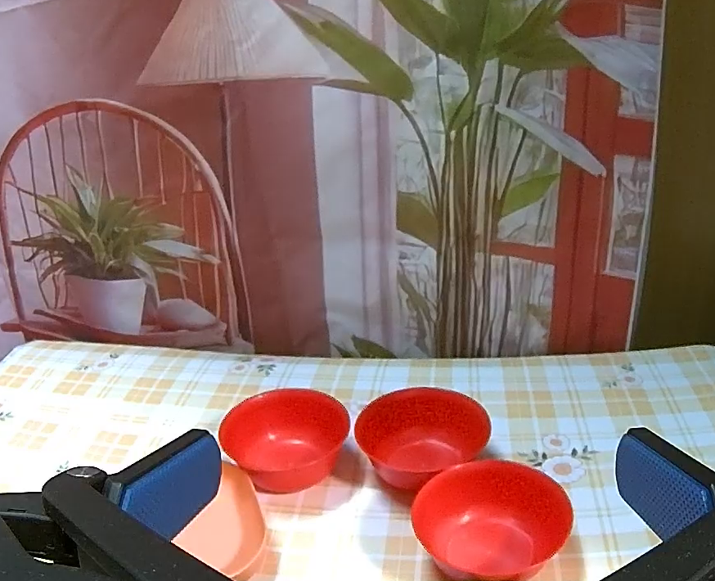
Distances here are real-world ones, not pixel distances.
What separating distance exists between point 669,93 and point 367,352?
0.505 m

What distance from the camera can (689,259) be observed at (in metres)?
0.711

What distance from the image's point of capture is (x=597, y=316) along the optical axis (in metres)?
0.722

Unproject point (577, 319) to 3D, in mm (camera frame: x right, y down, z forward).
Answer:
(273, 36, 728)

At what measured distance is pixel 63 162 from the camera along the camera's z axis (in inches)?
30.32

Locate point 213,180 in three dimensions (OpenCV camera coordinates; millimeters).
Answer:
(-181, -137, 745)

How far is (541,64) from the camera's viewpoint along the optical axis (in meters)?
0.613

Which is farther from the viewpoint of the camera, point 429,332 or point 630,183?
point 429,332

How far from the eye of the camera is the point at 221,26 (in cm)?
65.5

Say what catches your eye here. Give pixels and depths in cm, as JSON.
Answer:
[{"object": "checked tablecloth", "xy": [650, 389], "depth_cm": 61.3}]

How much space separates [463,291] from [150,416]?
399 millimetres

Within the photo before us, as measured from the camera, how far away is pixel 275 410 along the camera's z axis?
57.5 centimetres

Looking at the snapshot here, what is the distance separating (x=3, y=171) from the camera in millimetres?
796

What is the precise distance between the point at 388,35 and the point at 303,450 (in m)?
0.443

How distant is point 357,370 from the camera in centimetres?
70.2

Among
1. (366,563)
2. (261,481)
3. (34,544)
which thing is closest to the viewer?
(34,544)

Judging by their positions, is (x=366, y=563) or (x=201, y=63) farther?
(x=201, y=63)

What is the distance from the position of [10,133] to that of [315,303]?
1.691 feet
